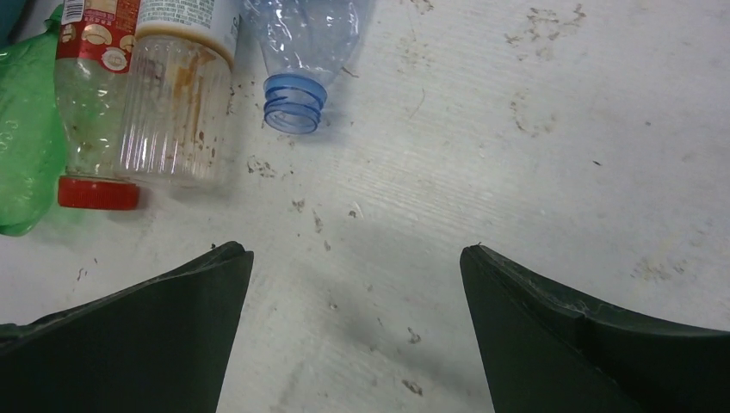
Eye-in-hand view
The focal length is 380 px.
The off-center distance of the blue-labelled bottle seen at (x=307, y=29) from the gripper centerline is 25 millimetres left.
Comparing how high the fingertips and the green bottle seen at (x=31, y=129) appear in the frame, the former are lower.
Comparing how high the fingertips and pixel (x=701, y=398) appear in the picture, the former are higher.
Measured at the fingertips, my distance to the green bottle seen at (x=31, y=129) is 228 millimetres.
